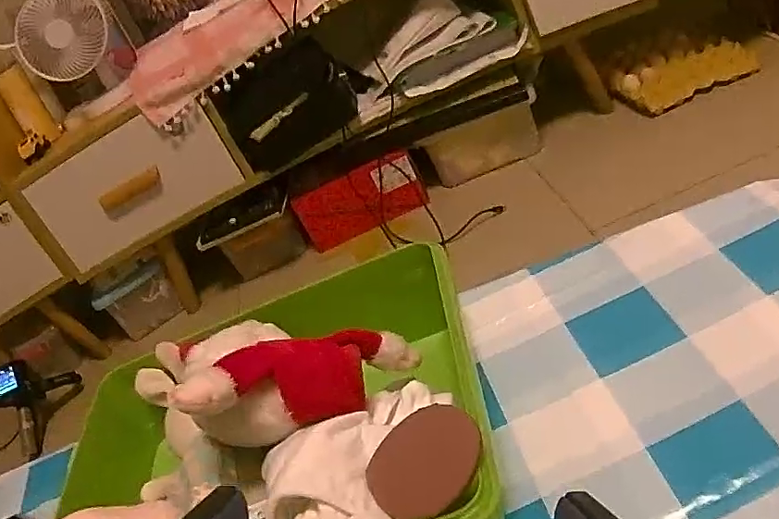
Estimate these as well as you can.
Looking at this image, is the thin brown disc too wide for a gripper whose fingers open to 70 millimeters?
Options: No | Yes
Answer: No
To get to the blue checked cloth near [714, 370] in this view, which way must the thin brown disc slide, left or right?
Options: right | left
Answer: right
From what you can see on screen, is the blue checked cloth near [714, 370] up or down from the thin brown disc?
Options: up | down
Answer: up
